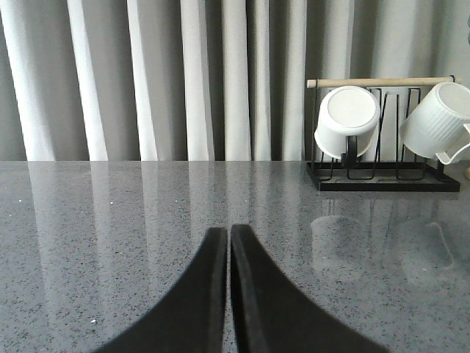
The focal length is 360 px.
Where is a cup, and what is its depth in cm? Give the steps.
Pixel: (349, 110)
Opposite edges: (334, 157), (358, 86)
Size in the image = √((358 − 334)² + (157 − 86)²) = 75 px
Real size ≈ 11.8 cm
Depth = focal length × real size ÷ size in the image = 360 × 11.8 ÷ 75 = 56.6 cm
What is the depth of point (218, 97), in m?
0.785
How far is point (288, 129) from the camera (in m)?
0.777
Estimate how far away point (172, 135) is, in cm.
80.3
